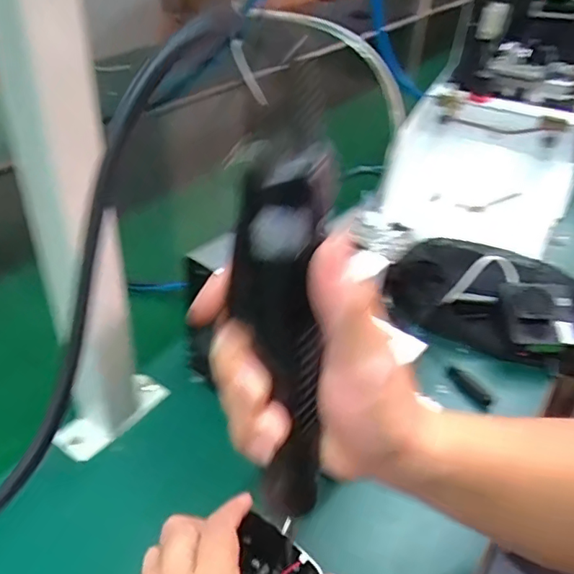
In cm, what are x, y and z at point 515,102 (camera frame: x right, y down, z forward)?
(31.4, -25.4, 75.2)

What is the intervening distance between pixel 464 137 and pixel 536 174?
0.119 m

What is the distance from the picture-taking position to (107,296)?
401 mm

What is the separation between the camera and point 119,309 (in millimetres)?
409

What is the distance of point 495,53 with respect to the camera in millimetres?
798

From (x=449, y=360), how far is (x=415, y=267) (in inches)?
4.34

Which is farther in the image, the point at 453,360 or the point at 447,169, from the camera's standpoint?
the point at 447,169

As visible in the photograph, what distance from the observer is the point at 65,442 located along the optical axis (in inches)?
18.58

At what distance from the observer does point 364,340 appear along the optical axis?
238 millimetres

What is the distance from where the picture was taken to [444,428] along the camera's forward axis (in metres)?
0.286

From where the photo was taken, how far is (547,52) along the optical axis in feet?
2.615

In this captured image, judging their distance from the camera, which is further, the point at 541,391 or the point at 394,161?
the point at 394,161

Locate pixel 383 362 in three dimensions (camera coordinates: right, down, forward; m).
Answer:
(0.043, 0.033, 0.243)

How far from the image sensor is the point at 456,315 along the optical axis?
1.987 ft

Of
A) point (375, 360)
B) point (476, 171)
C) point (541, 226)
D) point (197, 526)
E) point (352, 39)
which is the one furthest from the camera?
point (541, 226)

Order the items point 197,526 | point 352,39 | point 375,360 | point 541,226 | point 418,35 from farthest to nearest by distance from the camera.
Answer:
point 418,35
point 541,226
point 352,39
point 197,526
point 375,360

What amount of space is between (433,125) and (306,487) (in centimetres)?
60.3

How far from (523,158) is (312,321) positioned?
2.077ft

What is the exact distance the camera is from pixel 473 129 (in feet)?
2.536

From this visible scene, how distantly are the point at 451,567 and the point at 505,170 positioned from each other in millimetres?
548

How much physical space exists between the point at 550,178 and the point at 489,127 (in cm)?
12.6

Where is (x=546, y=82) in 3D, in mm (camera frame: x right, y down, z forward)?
(353, -279, 746)
